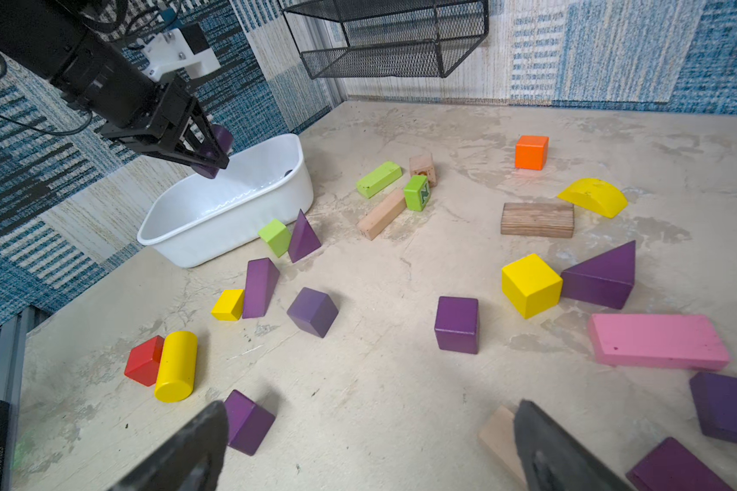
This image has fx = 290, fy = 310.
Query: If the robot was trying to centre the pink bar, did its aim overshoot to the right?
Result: No
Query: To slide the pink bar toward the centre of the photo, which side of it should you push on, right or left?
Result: Right
